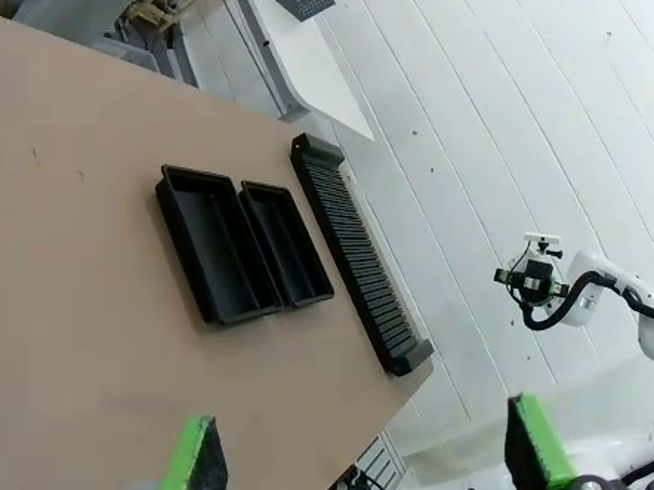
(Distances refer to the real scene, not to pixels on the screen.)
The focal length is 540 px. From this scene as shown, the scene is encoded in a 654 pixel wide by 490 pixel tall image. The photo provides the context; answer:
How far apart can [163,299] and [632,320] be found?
1839 mm

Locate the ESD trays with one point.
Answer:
[212,246]

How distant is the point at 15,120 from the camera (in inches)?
17.10

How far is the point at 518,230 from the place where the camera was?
197.7cm

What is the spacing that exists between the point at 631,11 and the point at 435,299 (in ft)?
4.822

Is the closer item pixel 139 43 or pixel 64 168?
pixel 64 168

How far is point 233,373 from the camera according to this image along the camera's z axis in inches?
22.06

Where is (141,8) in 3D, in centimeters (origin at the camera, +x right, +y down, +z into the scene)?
(-95.7, -118.3, 241.7)

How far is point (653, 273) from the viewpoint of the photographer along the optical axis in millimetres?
1753

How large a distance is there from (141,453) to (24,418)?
111 mm

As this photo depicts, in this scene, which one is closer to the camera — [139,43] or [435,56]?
[435,56]

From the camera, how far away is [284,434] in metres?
0.587

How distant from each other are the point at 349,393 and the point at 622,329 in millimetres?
1499

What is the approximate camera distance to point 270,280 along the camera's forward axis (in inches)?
26.33

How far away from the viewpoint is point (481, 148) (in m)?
2.051

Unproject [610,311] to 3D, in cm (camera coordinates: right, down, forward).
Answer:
(107.0, 25.4, 182.3)

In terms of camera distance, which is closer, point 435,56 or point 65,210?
point 65,210

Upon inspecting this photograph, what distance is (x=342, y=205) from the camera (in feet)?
3.483
